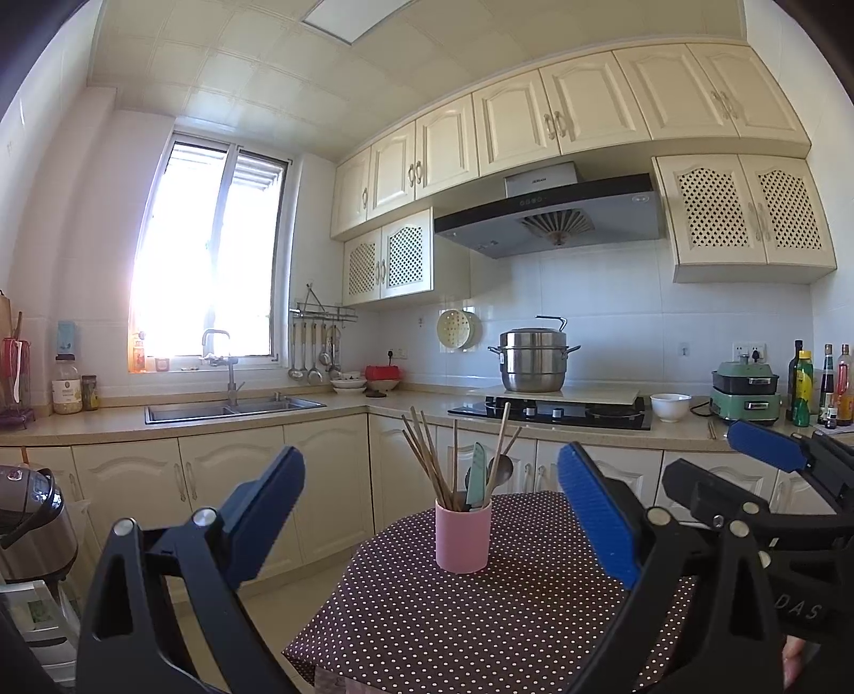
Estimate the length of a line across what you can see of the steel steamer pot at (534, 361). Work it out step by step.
True size ≈ 29.3 cm
Edge pixels: (500, 375), (567, 344)
Size in the image = sqrt((567 - 500)^2 + (375 - 344)^2) = 74 px
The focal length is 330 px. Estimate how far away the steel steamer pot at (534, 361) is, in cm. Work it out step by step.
Depth = focal length * true size / size in the image = 330 * 29.3 / 74 = 130.7 cm
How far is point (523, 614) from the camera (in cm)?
29.8
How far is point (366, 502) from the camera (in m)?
1.464
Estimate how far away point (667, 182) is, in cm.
84.5
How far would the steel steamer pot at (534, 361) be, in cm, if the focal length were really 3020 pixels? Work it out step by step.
Depth = focal length * true size / size in the image = 3020 * 29.3 / 74 = 1195.8 cm
